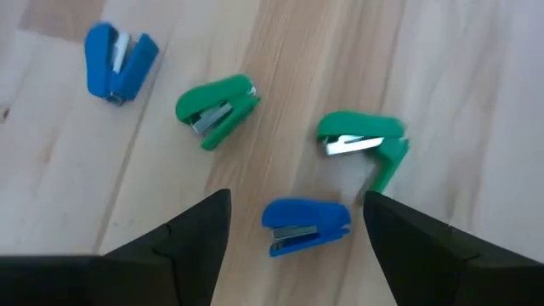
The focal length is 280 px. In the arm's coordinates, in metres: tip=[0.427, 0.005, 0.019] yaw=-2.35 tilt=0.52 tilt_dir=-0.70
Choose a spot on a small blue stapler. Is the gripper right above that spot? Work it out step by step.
Small blue stapler: pixel (307, 225)
Spot straight below the gripper: (298, 200)
Offset right in the image ≈ 0.004 m
Offset up in the image ≈ -0.010 m
Image right, in the arm's axes = (cos(yaw), sin(yaw)) = (cos(-2.35), sin(-2.35)) = (-0.703, -0.711)
Image up, in the arm's axes = (-sin(yaw), cos(yaw)) = (0.711, -0.703)
Move = offset right × image right + offset up × image up = 0.004 × (-0.703, -0.711) + (-0.010) × (0.711, -0.703) = (-0.010, 0.004) m
Goal = tip + move = (0.427, 0.005) + (-0.010, 0.004) = (0.417, 0.009) m
Length of the move = √((-0.010)² + 0.004²) = 0.011 m
Lined up (within 0.02 m)? 0.011 < 0.02, so yes
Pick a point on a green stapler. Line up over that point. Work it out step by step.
Green stapler: pixel (219, 108)
Spot straight below the gripper: (298, 200)
Offset right in the image ≈ -0.036 m
Offset up in the image ≈ 0.043 m
Image right, in the arm's axes = (cos(yaw), sin(yaw)) = (cos(-2.35), sin(-2.35)) = (-0.703, -0.711)
Image up, in the arm's axes = (-sin(yaw), cos(yaw)) = (0.711, -0.703)
Move = offset right × image right + offset up × image up = -0.036 × (-0.703, -0.711) + 0.043 × (0.711, -0.703) = (0.056, -0.005) m
Goal = tip + move = (0.427, 0.005) + (0.056, -0.005) = (0.483, 0.000) m
Length of the move = √(0.056² + (-0.005)²) = 0.056 m
Lined up to begin with (within 0.02 m)? 0.056 ≥ 0.02, so no
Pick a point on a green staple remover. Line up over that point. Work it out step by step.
Green staple remover: pixel (365, 146)
Spot straight below the gripper: (298, 200)
Offset right in the image ≈ 0.032 m
Offset up in the image ≈ 0.025 m
Image right, in the arm's axes = (cos(yaw), sin(yaw)) = (cos(-2.35), sin(-2.35)) = (-0.703, -0.711)
Image up, in the arm's axes = (-sin(yaw), cos(yaw)) = (0.711, -0.703)
Move = offset right × image right + offset up × image up = 0.032 × (-0.703, -0.711) + 0.025 × (0.711, -0.703) = (-0.005, -0.040) m
Goal = tip + move = (0.427, 0.005) + (-0.005, -0.040) = (0.422, -0.035) m
Length of the move = √((-0.005)² + (-0.040)²) = 0.040 m
Lined up to begin with (within 0.02 m)? 0.040 ≥ 0.02, so no
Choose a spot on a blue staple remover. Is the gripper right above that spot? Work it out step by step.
Blue staple remover: pixel (121, 59)
Spot straight below the gripper: (298, 200)
Offset right in the image ≈ -0.088 m
Offset up in the image ≈ 0.071 m
Image right, in the arm's axes = (cos(yaw), sin(yaw)) = (cos(-2.35), sin(-2.35)) = (-0.703, -0.711)
Image up, in the arm's axes = (-sin(yaw), cos(yaw)) = (0.711, -0.703)
Move = offset right × image right + offset up × image up = -0.088 × (-0.703, -0.711) + 0.071 × (0.711, -0.703) = (0.112, 0.013) m
Goal = tip + move = (0.427, 0.005) + (0.112, 0.013) = (0.539, 0.018) m
Length of the move = √(0.112² + 0.013²) = 0.113 m
Lined up (within 0.02 m)? 0.113 ≥ 0.02, so no
